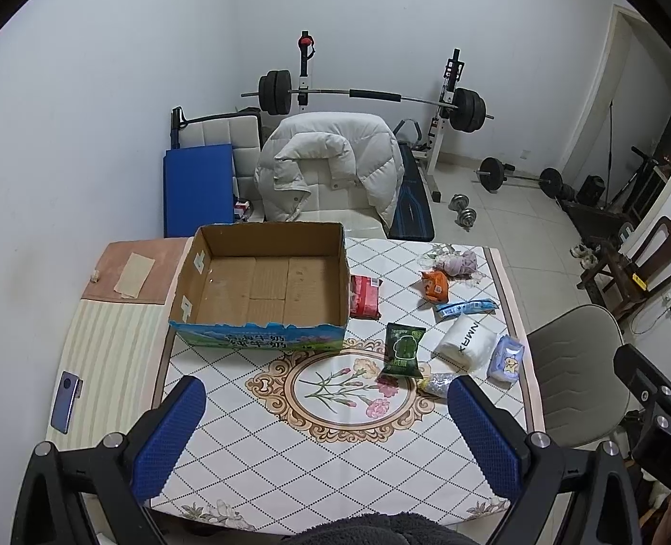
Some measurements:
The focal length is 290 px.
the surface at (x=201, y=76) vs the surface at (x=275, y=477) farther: surface at (x=201, y=76)
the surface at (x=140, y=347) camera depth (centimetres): 54.2
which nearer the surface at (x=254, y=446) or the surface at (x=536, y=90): surface at (x=254, y=446)
